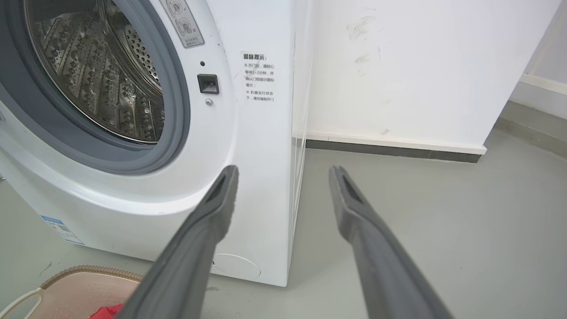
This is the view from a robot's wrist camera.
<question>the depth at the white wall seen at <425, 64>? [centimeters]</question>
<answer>71.0</answer>
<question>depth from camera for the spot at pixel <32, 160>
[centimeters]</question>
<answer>40.2</answer>
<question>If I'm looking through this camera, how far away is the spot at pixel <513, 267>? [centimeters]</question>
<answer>55.5</answer>
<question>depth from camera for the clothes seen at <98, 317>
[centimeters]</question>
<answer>39.1</answer>
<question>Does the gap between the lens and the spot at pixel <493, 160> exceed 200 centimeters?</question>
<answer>no</answer>
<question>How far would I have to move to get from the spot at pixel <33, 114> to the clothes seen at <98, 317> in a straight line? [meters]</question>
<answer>0.375</answer>
